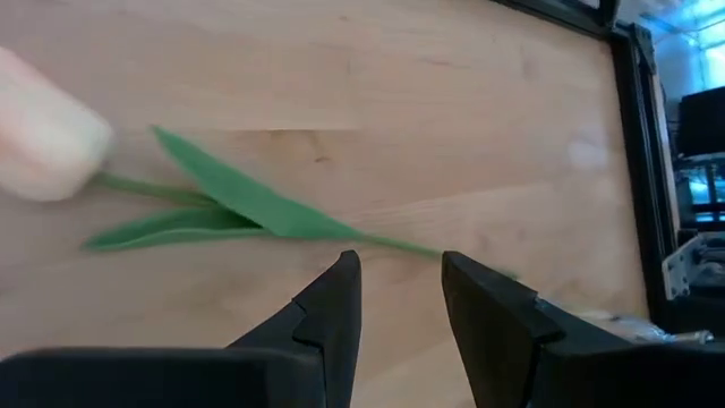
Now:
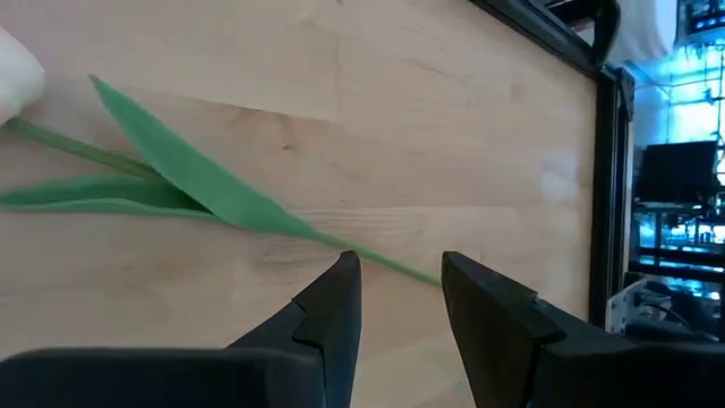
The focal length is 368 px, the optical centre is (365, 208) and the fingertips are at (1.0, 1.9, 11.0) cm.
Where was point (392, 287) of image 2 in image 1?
[432, 279]
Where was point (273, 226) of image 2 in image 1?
[318, 232]
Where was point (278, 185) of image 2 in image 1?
[318, 194]
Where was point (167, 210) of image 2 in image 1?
[224, 231]
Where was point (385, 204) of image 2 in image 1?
[419, 198]
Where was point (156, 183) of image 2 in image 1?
[213, 209]
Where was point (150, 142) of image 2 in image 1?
[203, 173]
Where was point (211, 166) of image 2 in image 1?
[257, 186]
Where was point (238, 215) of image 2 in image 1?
[286, 227]
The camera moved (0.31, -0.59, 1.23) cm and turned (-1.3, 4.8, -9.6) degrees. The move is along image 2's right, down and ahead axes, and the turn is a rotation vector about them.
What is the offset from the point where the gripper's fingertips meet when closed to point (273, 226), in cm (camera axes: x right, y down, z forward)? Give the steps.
Match in image 1: (318, 232)
Lens distortion: small
With the camera's turn undone = (318, 232) rotated by (1.3, -4.8, 9.6) degrees = (284, 213)
Parallax in y = 213 - 226 = -13 px
Pixels from centre = 213 - 208 = 5 px
Depth = (focal length × move down - pixels from centre × move ahead) / parallax = (368 × (-0.59) - 5 × 1.23) / (-13) = (-217.12 - 6.15) / (-13) = -223.27 / (-13) = 17.2 cm
Right of the camera = (x - centre x) × depth / focal length = (273 - 365) × 17.2 / 368 = -4.3 cm
Down from the camera = (y - centre y) × depth / focal length = (226 - 208) × 17.2 / 368 = 0.8 cm
From the fingertips = (right, down, depth) - fingertips = (-4.3, 0.8, 17.2) - (1.0, 1.9, 11.0) = (-5.3, -1.1, 6.2) cm
If I closed now, would that point be between the fingertips? no
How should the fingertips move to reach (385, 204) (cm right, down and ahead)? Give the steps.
Match in image 1: (419, 198)
Lens distortion: small
With the camera's turn undone = (419, 198) rotated by (1.3, -4.8, 9.6) degrees = (390, 196)
Parallax in y = 196 - 204 = -8 px, too small to triangulate
Depth ≈ 23.6 cm
Right of the camera = (x - centre x) × depth / focal length = (385 - 365) × 23.6 / 368 = 1.3 cm
Down from the camera = (y - centre y) × depth / focal length = (204 - 208) × 23.6 / 368 = -0.3 cm
From the fingertips = (right, down, depth) - fingertips = (1.3, -0.3, 23.6) - (1.0, 1.9, 11.0) = (0.3, -2.2, 12.6) cm
If I closed now, would that point be between the fingertips? no
